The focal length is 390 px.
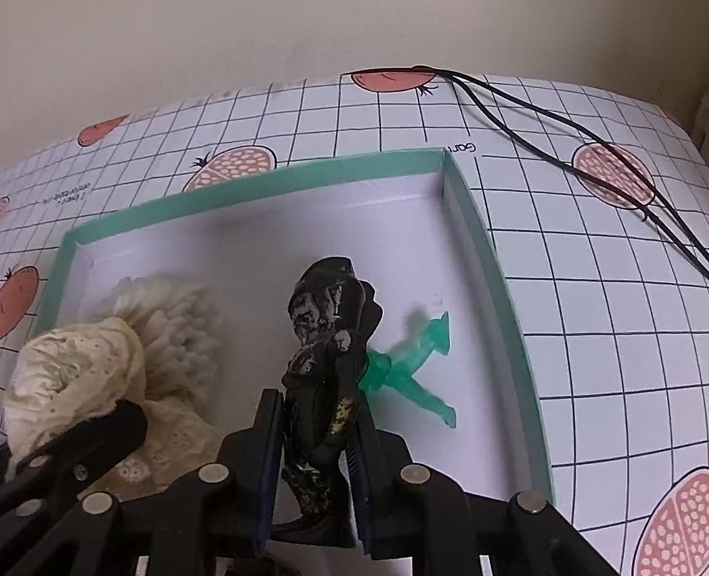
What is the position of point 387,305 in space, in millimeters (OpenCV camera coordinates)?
(14, 7, 167)

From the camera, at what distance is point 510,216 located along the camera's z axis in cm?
18.9

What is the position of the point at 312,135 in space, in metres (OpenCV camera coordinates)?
(-0.026, -0.101, 0.242)

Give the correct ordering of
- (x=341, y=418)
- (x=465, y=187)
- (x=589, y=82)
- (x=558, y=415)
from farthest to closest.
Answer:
1. (x=589, y=82)
2. (x=465, y=187)
3. (x=558, y=415)
4. (x=341, y=418)

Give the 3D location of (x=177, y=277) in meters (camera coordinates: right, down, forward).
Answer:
(-0.094, -0.006, 0.191)

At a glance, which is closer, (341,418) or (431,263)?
(341,418)

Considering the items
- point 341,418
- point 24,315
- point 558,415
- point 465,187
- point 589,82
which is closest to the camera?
point 341,418

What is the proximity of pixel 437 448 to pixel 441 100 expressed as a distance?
22.4 centimetres

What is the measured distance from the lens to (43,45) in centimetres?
24.0

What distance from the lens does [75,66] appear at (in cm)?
27.1

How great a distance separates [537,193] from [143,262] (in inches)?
8.96

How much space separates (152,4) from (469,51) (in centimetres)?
28.4

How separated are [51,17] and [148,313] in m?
0.350

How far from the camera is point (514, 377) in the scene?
0.133 m

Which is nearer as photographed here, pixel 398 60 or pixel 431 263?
pixel 431 263

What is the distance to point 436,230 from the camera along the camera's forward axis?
0.184m

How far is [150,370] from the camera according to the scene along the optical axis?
135mm

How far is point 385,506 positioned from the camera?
71 millimetres

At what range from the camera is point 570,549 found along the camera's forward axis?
53 mm

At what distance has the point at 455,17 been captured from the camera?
26.5 centimetres

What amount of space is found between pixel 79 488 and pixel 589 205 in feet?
0.860

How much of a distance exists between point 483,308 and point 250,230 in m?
0.124
